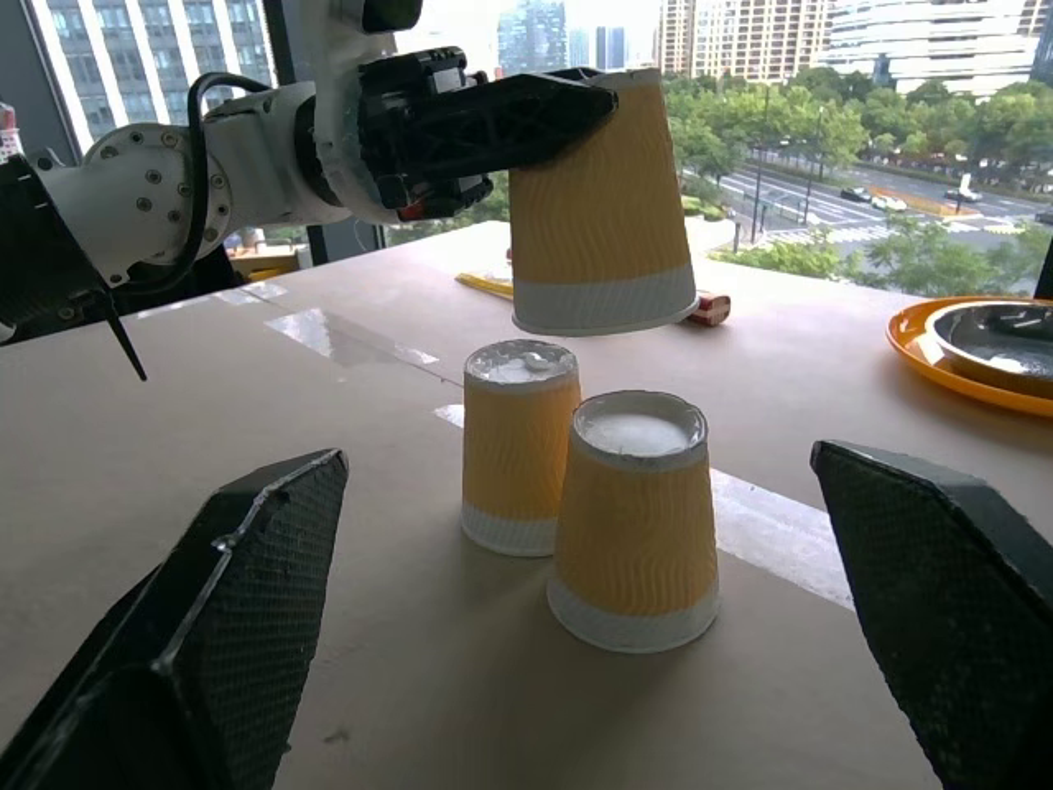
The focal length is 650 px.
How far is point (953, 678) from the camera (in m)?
0.069
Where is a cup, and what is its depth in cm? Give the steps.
Pixel: (634, 585)
Edge pixels: (633, 392), (633, 652)
Apparent size = 652 - 392 = 260 px
True size ~ 10.3 cm
Distance from the camera = focal length * true size / apparent size = 650 * 10.3 / 260 = 25.8 cm
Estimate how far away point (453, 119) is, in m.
0.226
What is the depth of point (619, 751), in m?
0.218
